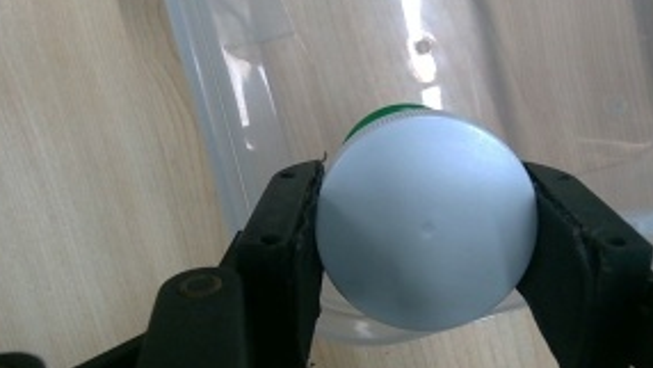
the round can seen at (423, 218) measured width: 38mm
the round can seen at (423, 218) range from camera: 83mm
